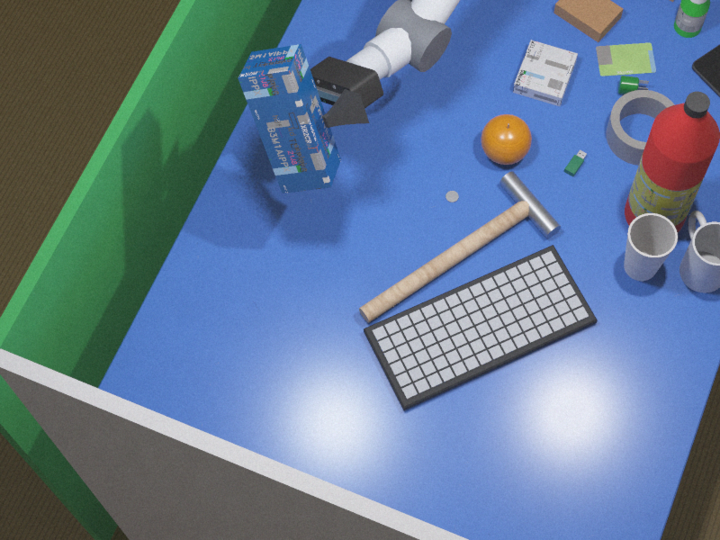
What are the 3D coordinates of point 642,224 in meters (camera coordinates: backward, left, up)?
(-1.887, -0.391, 0.063)

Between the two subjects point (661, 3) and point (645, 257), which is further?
point (661, 3)

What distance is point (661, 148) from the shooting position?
1759 millimetres

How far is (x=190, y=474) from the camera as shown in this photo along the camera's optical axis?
165.2 cm

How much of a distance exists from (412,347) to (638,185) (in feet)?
1.260

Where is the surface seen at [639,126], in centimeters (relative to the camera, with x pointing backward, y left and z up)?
(-204.3, -41.9, 21.5)

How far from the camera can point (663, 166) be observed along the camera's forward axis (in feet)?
5.846

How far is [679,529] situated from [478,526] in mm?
882

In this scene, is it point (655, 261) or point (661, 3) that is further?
point (661, 3)

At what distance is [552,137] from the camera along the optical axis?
2039mm

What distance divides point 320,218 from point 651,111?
52.1 cm

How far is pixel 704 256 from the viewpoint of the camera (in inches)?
76.70

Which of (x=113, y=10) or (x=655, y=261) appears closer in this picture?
(x=655, y=261)

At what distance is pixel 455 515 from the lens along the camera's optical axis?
180.7cm

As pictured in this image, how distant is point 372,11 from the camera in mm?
2139

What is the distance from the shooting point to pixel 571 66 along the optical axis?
2.059 meters

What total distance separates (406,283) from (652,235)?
13.84 inches
